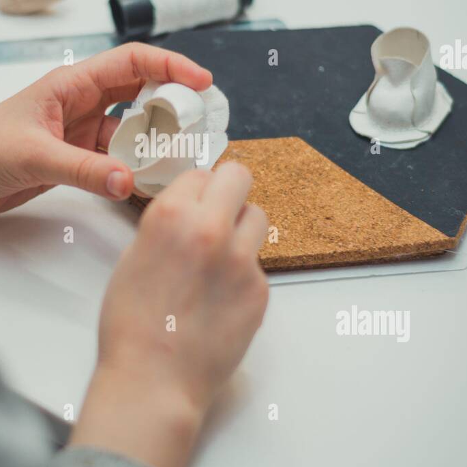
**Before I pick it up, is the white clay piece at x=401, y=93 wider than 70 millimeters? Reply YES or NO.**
NO

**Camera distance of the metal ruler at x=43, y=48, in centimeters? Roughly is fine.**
87

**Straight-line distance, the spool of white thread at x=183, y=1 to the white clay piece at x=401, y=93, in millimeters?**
178

